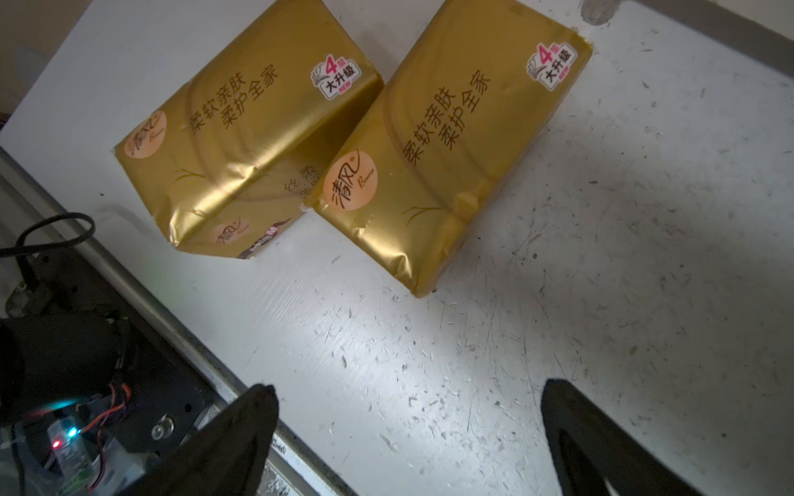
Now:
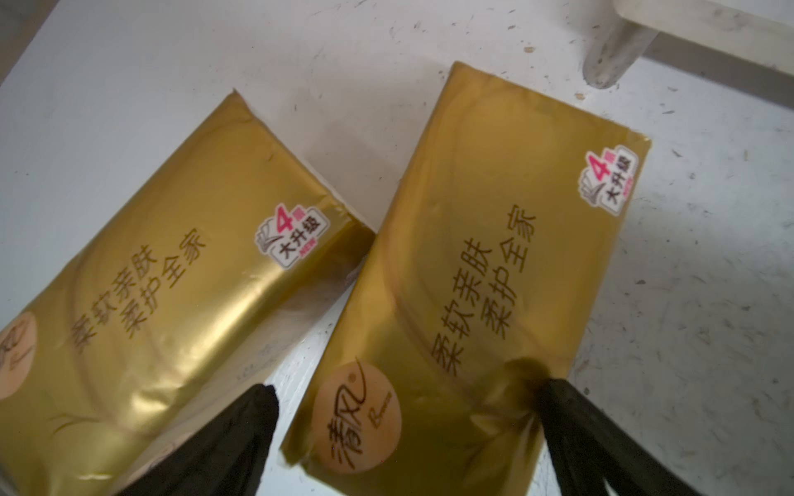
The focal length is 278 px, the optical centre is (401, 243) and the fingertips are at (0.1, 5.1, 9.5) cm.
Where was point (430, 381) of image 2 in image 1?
[399, 166]
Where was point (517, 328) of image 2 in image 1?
[460, 145]
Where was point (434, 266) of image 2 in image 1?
[416, 100]
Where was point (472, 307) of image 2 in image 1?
[434, 128]
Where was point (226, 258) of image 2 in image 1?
[290, 87]
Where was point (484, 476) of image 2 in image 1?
[422, 228]
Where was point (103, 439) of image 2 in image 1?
[205, 190]
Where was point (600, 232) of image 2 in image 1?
[535, 98]
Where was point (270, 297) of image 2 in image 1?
[317, 119]
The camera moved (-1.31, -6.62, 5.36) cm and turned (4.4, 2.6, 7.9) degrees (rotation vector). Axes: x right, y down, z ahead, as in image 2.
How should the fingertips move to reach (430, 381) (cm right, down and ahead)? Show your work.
Match in image 1: (399, 166)
Lens distortion: small, but non-square pixels can throw off triangulation
Estimated depth ≈ 9.2 cm
Right of the camera ≈ 0.9 cm
Down from the camera ≈ 4.3 cm
From the fingertips = (right, down, depth) - fingertips = (0.9, 4.3, 9.2) - (0.1, 5.1, 9.5) = (0.8, -0.8, -0.3) cm
If I closed now, would that point be between the fingertips? yes
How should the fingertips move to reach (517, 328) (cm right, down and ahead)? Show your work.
Match in image 1: (460, 145)
Lens distortion: small, but non-square pixels can throw off triangulation
Estimated depth ≈ 9.5 cm
Right of the camera ≈ 4.0 cm
Down from the camera ≈ 2.7 cm
From the fingertips = (right, down, depth) - fingertips = (4.0, 2.7, 9.5) - (0.1, 5.1, 9.5) = (3.9, -2.4, 0.0) cm
If I closed now, would that point be between the fingertips? no
